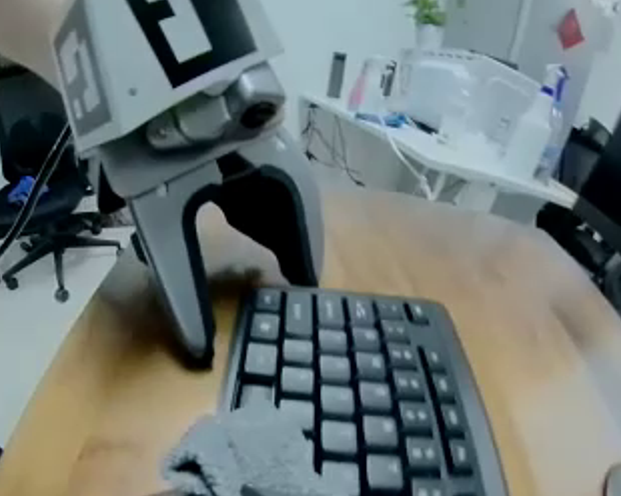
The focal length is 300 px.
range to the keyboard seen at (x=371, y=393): 13.8 cm
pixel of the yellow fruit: Not in frame
